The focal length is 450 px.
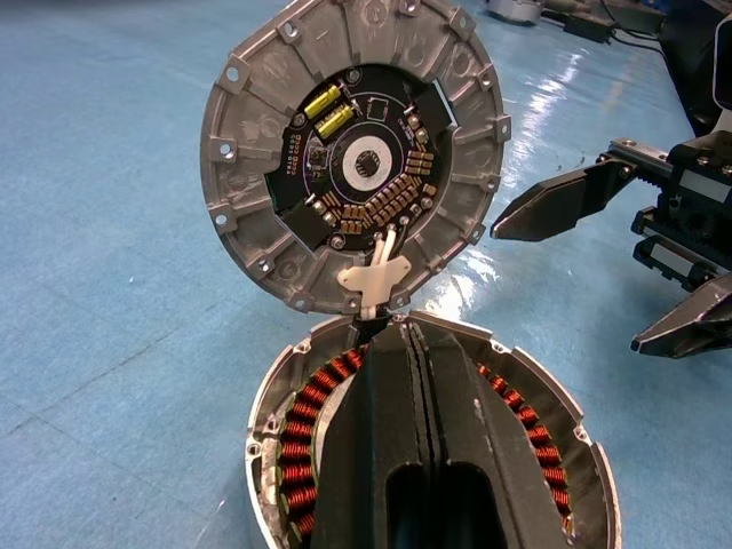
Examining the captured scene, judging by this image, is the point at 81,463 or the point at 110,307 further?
the point at 110,307

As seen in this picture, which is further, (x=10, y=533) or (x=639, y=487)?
(x=639, y=487)

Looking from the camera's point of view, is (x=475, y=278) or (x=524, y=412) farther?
(x=475, y=278)

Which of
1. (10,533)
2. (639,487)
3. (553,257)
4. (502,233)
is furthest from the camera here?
(553,257)

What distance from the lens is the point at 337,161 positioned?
12.5cm

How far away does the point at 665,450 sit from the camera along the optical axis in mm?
166

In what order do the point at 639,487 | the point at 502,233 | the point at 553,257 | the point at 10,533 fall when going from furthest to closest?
the point at 553,257 > the point at 502,233 > the point at 639,487 > the point at 10,533

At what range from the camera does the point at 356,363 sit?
13.7 cm

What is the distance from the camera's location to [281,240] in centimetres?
12.2

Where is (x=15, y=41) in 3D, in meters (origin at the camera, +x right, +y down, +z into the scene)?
(-0.263, -0.180, 0.329)

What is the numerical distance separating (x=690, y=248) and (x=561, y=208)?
0.185 ft

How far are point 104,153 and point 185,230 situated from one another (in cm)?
8.4

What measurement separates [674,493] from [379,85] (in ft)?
0.54

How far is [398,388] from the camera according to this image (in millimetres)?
75

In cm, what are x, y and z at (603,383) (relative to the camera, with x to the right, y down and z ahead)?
(9.7, 4.2, 18.5)

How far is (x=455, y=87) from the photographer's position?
0.413ft

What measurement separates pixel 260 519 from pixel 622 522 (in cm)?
11.7

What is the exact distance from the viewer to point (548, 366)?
0.613 ft

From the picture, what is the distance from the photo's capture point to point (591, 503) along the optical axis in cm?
11.8

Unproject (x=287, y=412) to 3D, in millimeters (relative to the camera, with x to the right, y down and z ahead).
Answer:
(-22, 35, 121)

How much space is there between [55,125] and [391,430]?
28.6cm

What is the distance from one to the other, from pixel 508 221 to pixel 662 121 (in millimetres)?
445

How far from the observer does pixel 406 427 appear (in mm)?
68
